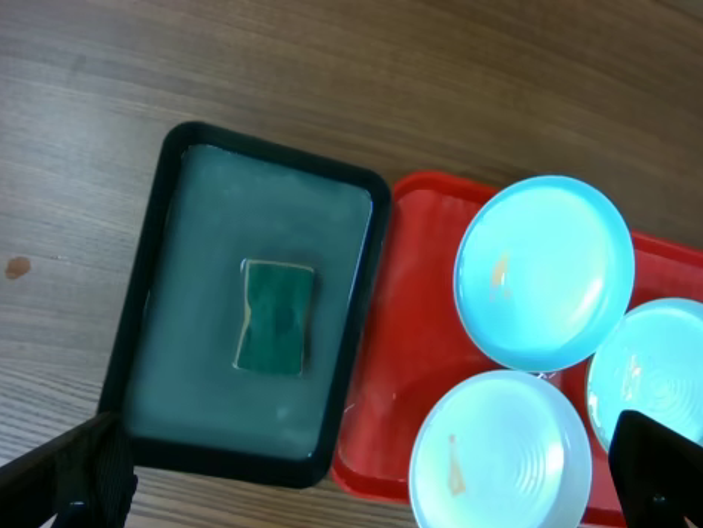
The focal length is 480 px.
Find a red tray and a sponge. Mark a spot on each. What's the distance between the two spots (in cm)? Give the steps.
Red tray: at (421, 356), depth ~ 44.9 cm
Sponge: at (279, 282), depth ~ 39.3 cm
Difference in the image plane ~ 14.1 cm
Depth difference = 44.9 - 39.3 = 5.6 cm
Total distance = sqrt(difference in the image plane**2 + depth difference**2) = sqrt(14.1**2 + 5.6**2) = 15.2 cm
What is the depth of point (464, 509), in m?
0.448
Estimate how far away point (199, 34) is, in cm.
40.8
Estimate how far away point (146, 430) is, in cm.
39.9
